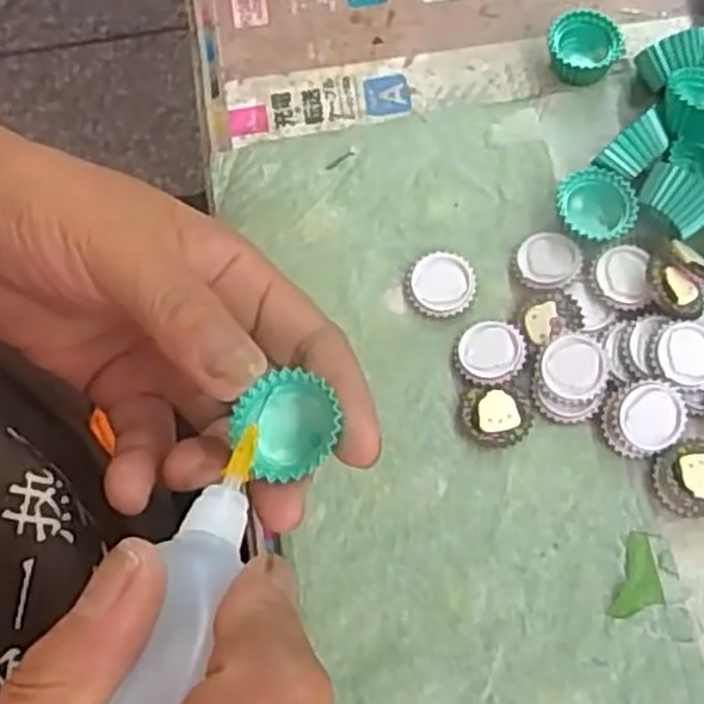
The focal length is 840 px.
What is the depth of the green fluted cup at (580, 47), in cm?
37.3
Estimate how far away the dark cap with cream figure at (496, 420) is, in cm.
32.5
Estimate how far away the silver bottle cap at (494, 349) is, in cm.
33.1
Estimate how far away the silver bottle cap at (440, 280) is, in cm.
34.3
